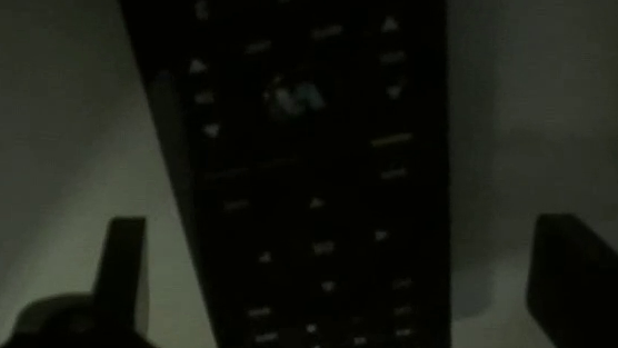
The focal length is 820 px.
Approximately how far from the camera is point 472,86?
17.3 centimetres

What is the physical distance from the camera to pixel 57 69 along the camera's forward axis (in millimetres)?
151

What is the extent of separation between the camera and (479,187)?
0.631ft

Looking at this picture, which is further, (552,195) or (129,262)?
(552,195)

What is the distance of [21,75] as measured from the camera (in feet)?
0.494

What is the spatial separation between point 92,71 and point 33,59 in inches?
0.45

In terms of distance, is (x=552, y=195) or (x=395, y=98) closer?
(x=395, y=98)

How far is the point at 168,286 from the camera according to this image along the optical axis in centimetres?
19.2

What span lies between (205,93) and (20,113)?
0.040m

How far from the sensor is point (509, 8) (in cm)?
16.3

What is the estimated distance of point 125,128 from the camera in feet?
0.530

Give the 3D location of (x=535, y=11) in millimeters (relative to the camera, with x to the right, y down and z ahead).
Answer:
(43, -32, 165)

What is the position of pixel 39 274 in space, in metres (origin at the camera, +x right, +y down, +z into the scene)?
(-0.062, 0.023, 0.182)

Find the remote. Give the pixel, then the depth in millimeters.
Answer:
(306,75), 147 millimeters

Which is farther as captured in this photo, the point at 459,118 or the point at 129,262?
the point at 459,118

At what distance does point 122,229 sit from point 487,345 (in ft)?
0.398

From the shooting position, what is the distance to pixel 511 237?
8.05 inches

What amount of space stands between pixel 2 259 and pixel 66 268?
0.014 m
